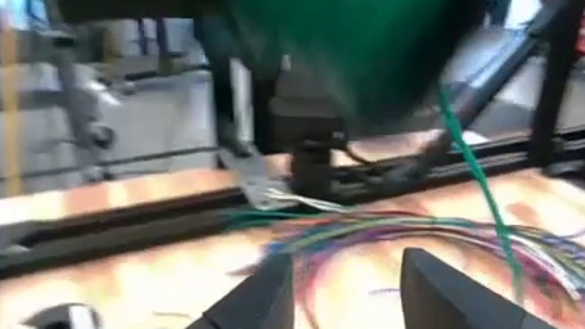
Operator: Give me the range from the camera to the point at (316, 326). Report lengths in centimeters. A rough figure will do. Answer in JSON.
Robot: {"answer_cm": 44}
Operator: In terms of distance to the camera, which is greater: the point at (398, 184) or the tabletop located at (120, 289)? Answer in JSON.
Robot: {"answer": "point at (398, 184)"}
Operator: What distance separates the point at (195, 95) from the point at (172, 32)? Report lengths in centimeters. A rough figure will do. Answer in JSON.
Robot: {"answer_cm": 54}
Operator: Which is closer: the point at (89, 312), the point at (172, 32)? Answer in JSON.
Robot: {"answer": "point at (89, 312)"}
Operator: If I'm looking through this camera, how far away is the point at (195, 95)? Report lengths in centimeters. A rough figure will do. Answer in JSON.
Robot: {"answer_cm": 331}
Operator: Between the point at (398, 184) and the tabletop located at (120, 289), how far is it? Report lengths in centimeters. A rough figure will do. Answer in JSON.
Robot: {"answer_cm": 36}
Operator: Determine the distance from the point at (352, 216) to the point at (89, 312). Report lengths in centimeters. A rough figure will do. Answer in JSON.
Robot: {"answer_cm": 30}
